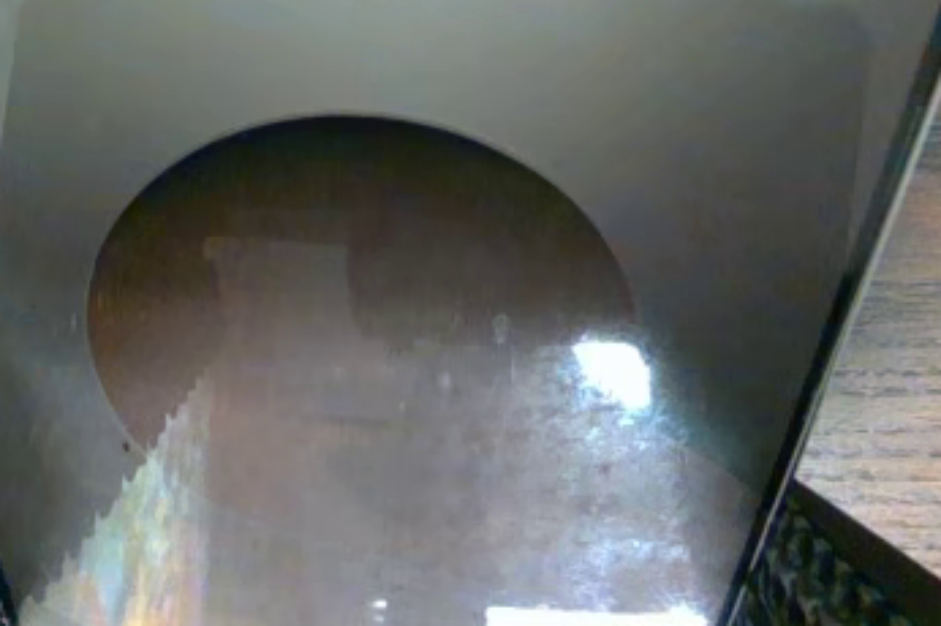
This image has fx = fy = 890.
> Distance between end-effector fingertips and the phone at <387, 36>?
5.5 centimeters away.
